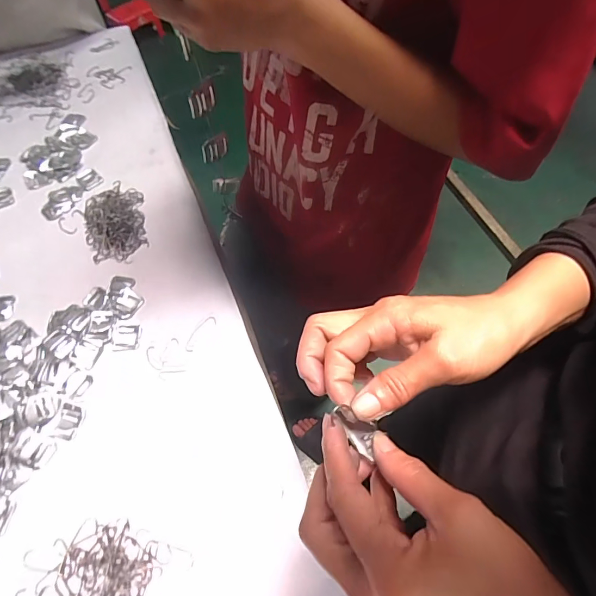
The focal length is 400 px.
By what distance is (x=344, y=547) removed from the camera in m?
0.18

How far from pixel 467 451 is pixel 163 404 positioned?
30.2 centimetres

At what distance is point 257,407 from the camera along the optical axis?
1.370 feet

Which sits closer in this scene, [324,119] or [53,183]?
[324,119]

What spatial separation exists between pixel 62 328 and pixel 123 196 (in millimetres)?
204

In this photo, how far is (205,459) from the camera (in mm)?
398

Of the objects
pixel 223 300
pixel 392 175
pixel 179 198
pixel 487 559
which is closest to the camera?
pixel 487 559

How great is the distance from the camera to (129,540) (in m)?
0.36

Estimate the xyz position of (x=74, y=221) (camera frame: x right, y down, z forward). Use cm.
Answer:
(-31.2, -10.7, 55.4)

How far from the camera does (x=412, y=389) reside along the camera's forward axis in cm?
20.8

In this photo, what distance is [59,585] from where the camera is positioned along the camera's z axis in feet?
1.13

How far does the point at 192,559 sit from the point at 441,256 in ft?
4.43

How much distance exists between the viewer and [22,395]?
1.359 feet

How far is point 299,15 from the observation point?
267 millimetres

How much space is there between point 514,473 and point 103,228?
51.5 cm

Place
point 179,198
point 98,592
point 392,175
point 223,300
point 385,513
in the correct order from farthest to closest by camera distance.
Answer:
point 179,198 > point 223,300 > point 392,175 > point 98,592 > point 385,513

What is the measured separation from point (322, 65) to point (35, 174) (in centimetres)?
50.0

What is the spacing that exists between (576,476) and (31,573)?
0.44 meters

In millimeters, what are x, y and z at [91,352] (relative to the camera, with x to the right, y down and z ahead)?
(-235, 62, 452)

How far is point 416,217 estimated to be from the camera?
18.25 inches

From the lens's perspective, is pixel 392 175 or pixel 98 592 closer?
pixel 98 592

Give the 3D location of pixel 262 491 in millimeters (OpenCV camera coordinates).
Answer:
(-34, 185, 380)

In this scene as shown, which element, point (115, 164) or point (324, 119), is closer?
point (324, 119)
